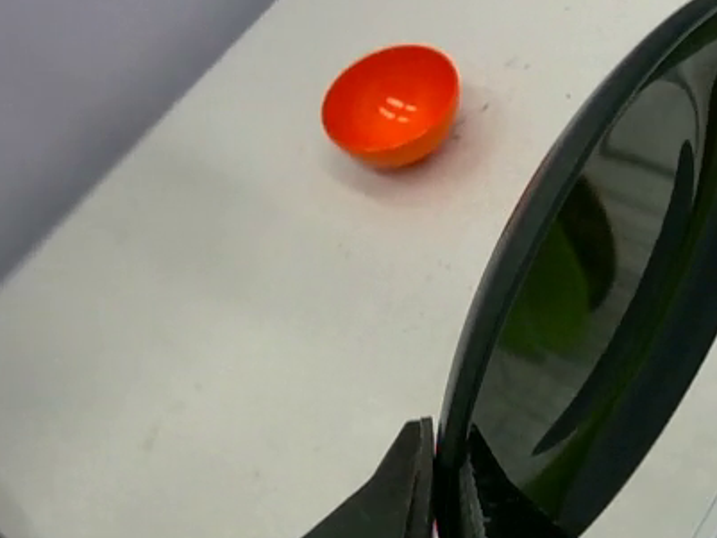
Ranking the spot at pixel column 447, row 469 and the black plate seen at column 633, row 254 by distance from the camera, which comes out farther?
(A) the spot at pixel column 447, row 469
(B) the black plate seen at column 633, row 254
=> (B)
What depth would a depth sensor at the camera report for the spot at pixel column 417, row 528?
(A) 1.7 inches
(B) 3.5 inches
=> (B)
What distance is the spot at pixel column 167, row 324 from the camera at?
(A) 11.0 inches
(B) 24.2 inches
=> (B)
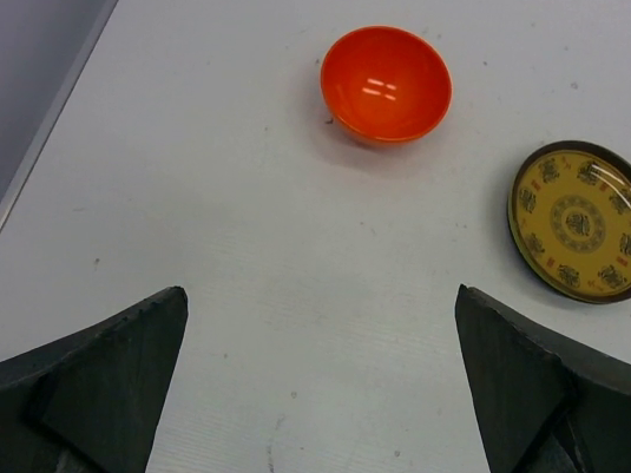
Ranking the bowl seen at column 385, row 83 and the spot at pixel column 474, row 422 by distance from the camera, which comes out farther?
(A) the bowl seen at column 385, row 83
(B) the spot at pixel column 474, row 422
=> (A)
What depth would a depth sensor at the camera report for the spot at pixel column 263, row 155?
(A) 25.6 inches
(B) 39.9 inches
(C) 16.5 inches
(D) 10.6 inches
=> (C)
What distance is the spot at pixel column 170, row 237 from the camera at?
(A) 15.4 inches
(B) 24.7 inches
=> (A)
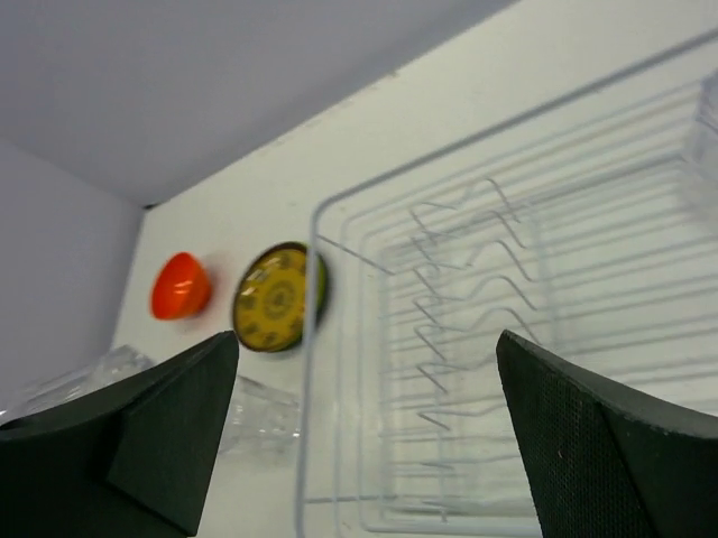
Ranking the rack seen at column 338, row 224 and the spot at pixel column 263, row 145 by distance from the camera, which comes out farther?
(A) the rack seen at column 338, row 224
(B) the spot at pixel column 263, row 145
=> (B)
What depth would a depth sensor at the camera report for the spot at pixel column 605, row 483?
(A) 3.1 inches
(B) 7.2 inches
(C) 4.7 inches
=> (A)
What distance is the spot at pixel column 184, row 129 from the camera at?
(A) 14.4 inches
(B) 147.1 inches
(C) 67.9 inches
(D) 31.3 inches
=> (D)
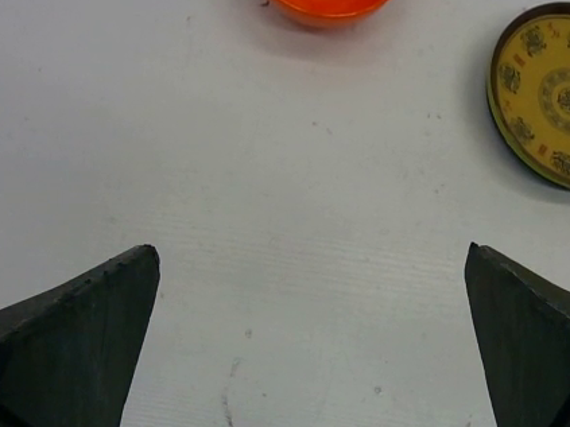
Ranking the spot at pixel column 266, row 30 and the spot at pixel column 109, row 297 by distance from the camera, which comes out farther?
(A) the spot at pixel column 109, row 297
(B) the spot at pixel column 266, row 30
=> (B)
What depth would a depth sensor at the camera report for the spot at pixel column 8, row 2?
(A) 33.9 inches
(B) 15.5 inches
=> (B)
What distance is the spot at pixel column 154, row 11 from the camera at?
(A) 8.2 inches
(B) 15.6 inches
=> (B)
